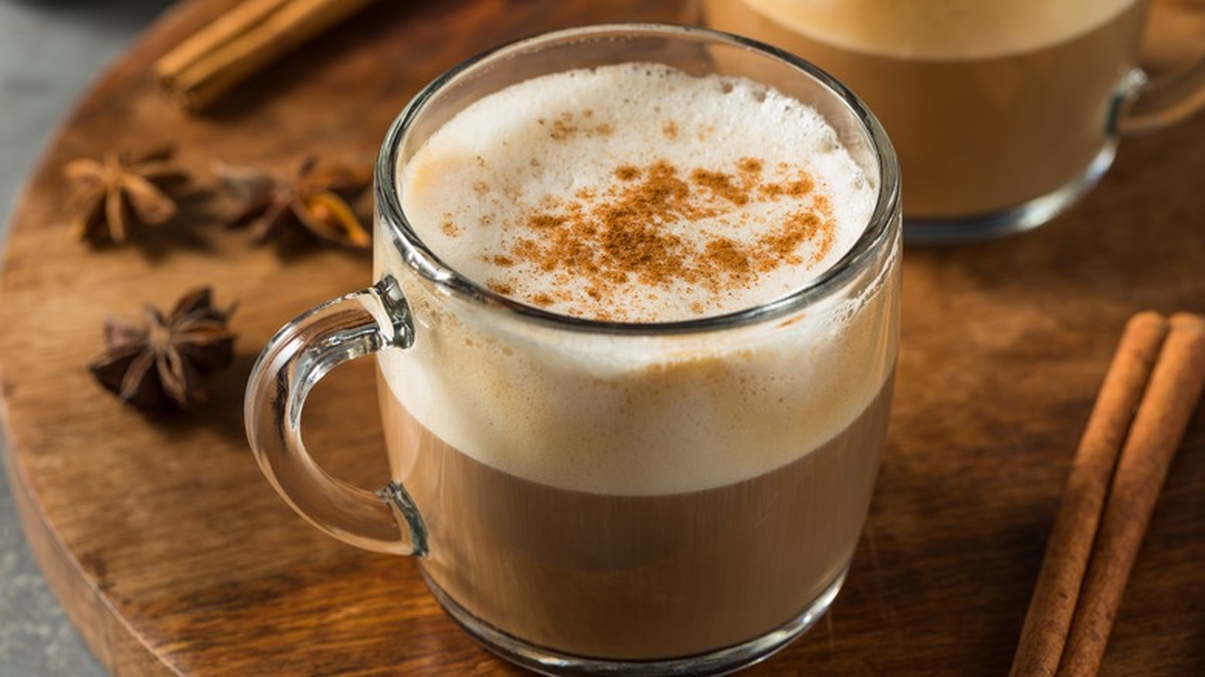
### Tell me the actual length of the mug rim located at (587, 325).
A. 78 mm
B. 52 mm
A

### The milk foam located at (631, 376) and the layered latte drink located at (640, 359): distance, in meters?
0.003 m.

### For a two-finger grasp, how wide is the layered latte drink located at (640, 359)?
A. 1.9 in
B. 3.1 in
B

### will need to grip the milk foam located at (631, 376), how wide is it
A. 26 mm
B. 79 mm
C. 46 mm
B

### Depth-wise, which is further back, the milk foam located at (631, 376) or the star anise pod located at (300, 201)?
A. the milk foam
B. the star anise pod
B

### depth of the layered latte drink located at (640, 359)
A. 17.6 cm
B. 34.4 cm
B

